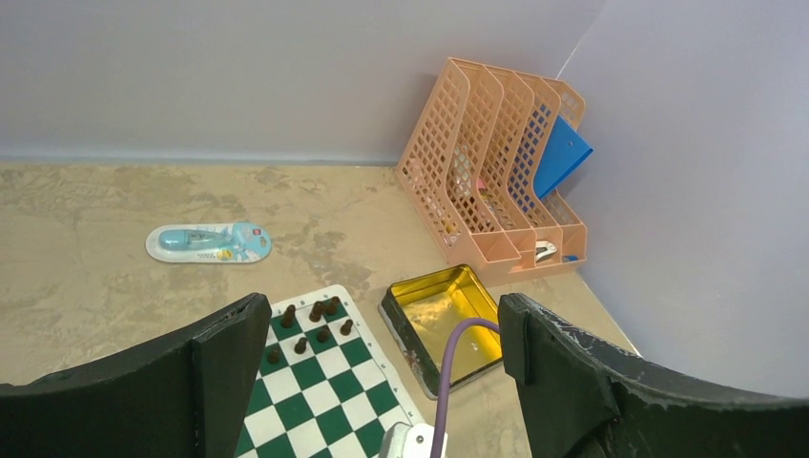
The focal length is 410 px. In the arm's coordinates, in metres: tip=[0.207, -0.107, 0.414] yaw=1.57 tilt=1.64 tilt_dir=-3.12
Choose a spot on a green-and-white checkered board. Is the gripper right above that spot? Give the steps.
Green-and-white checkered board: pixel (329, 398)
Going straight down, the gripper lands: below the image
Offset right in the image ≈ 0.053 m
Offset up in the image ≈ 0.144 m
Image right, in the arm's axes = (cos(yaw), sin(yaw)) = (cos(1.57), sin(1.57)) = (0.001, 1.000)
Image up, in the arm's axes = (-sin(yaw), cos(yaw)) = (-1.000, 0.001)
Move = offset right * image right + offset up * image up = 0.053 * (0.001, 1.000) + 0.144 * (-1.000, 0.001) = (-0.144, 0.053) m
New position = tip + move = (0.207, -0.107) + (-0.144, 0.053) = (0.063, -0.054) m
Length of the move = sqrt((-0.144)^2 + 0.053^2) = 0.153 m
Lined up (within 0.02 m)? 0.153 >= 0.02, so no
